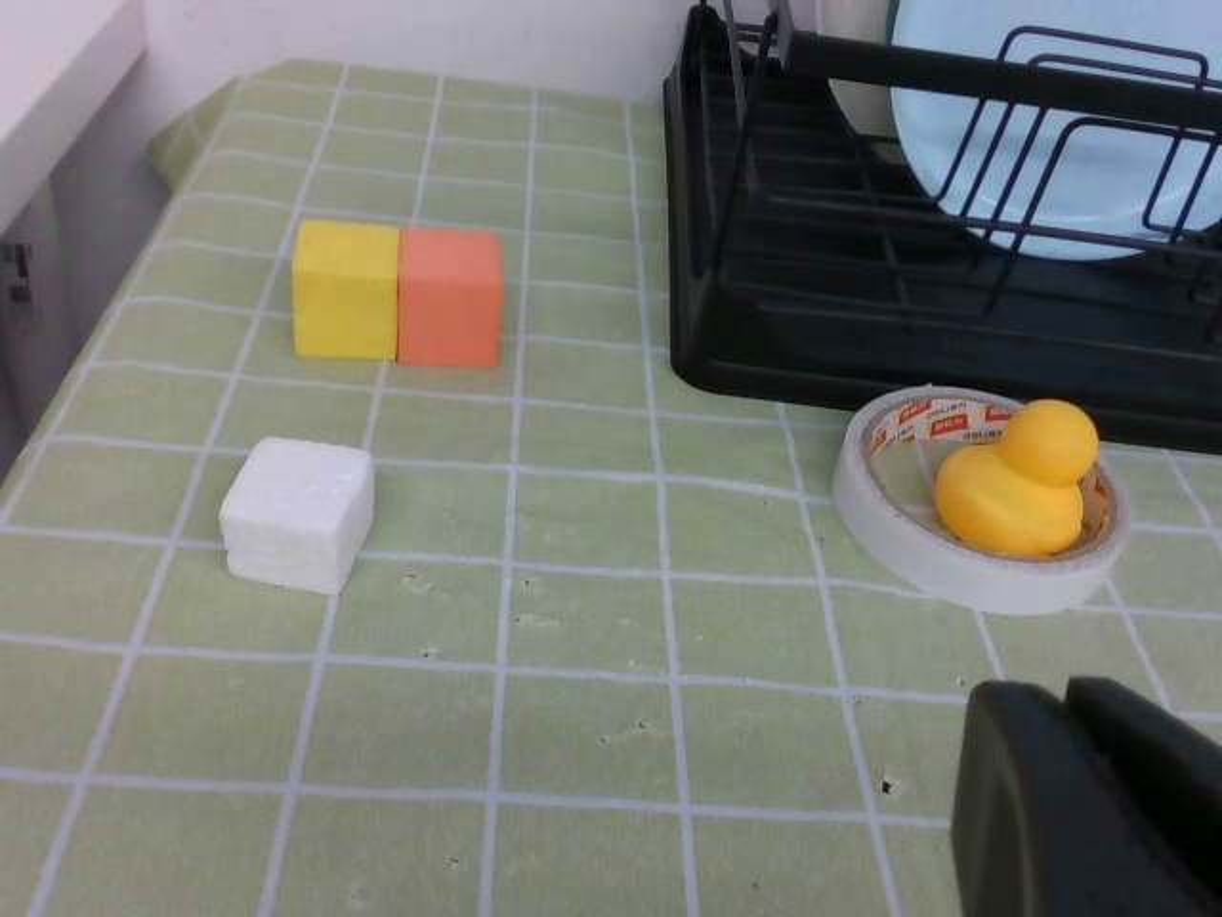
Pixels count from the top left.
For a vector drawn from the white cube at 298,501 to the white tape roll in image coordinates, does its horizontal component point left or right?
Right.
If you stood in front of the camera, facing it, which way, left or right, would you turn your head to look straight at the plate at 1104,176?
Left.
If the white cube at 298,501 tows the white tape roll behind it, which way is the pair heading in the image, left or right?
Left.
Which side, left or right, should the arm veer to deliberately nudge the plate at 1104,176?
Right.
